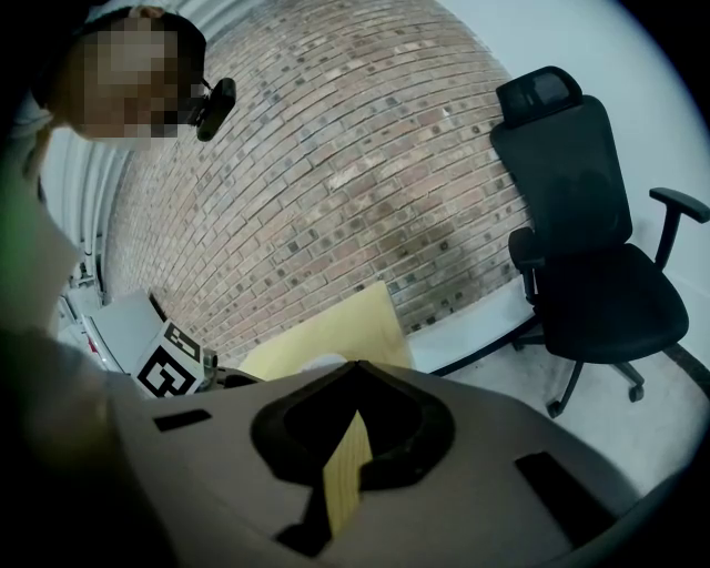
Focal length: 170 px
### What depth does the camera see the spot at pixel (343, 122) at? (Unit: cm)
The depth is 48.4cm.

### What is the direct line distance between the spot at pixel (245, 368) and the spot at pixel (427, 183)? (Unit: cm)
My estimate is 91.3cm.

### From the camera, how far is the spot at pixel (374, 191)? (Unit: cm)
57.0cm from the camera.

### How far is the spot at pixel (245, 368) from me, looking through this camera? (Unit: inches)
The spot at pixel (245, 368) sits about 18.0in away.

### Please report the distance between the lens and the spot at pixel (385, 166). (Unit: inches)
The depth is 21.1in.

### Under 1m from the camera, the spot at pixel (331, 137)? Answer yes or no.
Yes.

